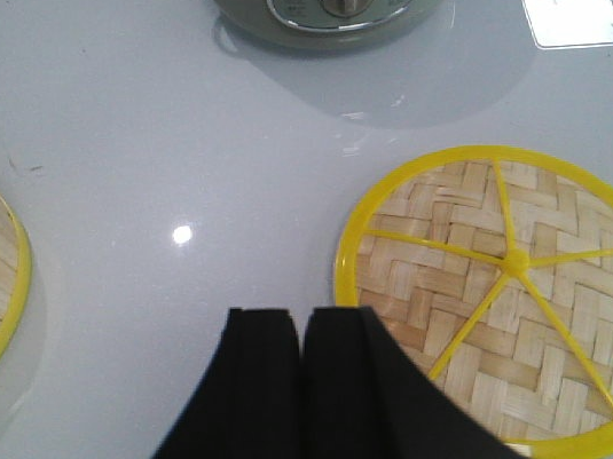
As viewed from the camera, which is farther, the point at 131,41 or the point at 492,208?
the point at 131,41

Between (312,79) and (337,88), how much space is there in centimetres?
2.5

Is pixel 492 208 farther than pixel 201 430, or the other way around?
pixel 492 208

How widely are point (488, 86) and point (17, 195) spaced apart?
40.1 centimetres

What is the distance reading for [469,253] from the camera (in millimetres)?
367

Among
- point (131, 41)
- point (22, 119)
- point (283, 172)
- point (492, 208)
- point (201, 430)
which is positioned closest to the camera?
point (201, 430)

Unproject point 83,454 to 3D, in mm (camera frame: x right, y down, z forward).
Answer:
(-138, 139, 358)

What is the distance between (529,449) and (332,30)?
12.82 inches

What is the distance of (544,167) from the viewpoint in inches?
16.31

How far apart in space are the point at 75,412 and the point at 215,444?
1.100ft

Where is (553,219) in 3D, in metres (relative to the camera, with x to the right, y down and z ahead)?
(0.164, -0.007, 0.381)

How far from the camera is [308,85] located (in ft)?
1.620

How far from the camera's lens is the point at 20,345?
394 millimetres

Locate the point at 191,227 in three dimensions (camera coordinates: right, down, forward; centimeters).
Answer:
(-8.8, -0.2, 43.2)

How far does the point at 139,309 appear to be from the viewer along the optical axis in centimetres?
40.2

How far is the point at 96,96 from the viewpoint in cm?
50.2

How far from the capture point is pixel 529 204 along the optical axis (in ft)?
1.274

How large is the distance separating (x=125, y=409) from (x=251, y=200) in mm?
171

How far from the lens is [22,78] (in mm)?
518

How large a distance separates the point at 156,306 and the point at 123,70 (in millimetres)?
240

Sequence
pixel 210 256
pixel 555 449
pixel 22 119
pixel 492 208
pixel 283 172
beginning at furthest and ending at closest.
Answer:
pixel 22 119 > pixel 283 172 > pixel 210 256 > pixel 492 208 > pixel 555 449

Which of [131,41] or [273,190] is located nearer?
[273,190]

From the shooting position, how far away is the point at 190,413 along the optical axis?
0.084 meters
